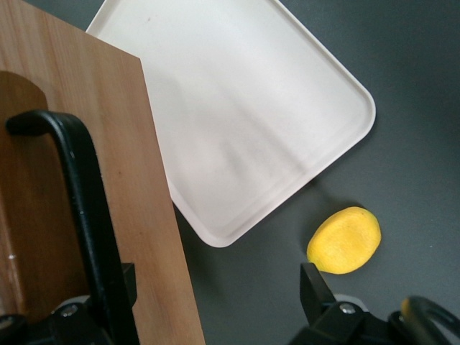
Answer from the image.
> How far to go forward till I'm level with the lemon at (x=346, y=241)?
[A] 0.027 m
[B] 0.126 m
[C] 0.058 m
B
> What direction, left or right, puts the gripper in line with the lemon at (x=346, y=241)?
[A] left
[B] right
B
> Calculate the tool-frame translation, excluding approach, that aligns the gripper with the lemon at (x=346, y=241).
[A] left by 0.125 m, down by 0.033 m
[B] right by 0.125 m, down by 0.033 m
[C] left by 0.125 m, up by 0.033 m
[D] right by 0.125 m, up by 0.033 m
B
